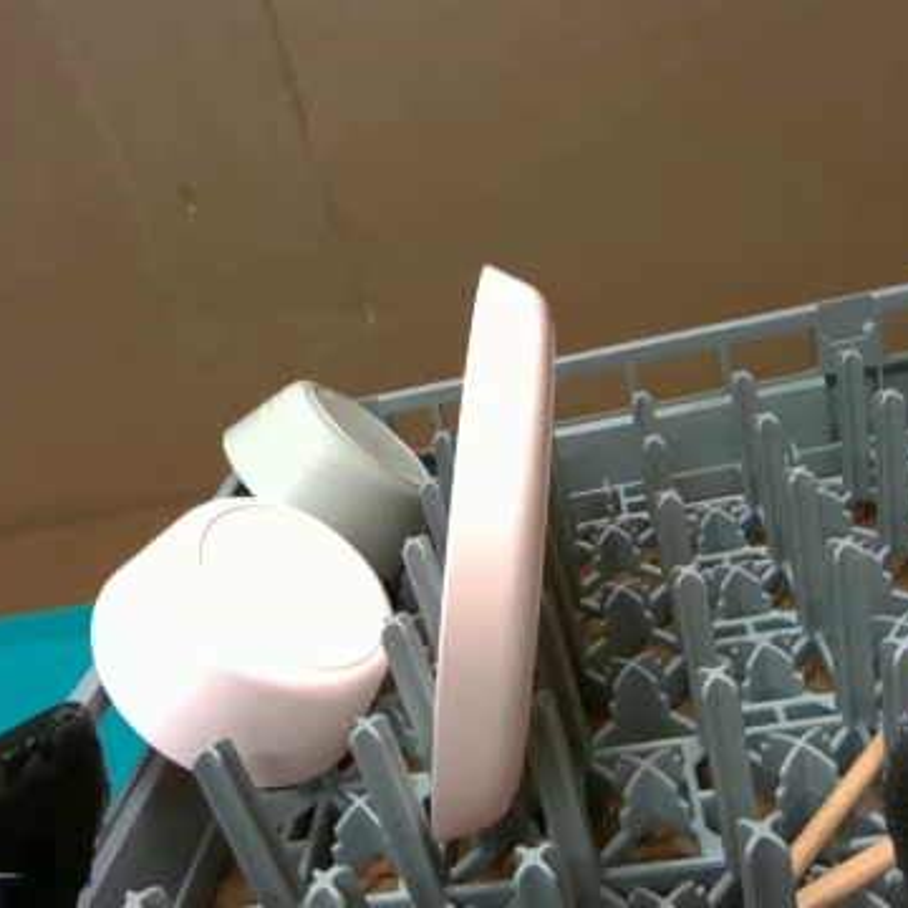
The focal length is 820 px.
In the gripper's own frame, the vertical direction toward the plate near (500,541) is down.
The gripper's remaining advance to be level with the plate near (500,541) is 95 mm.
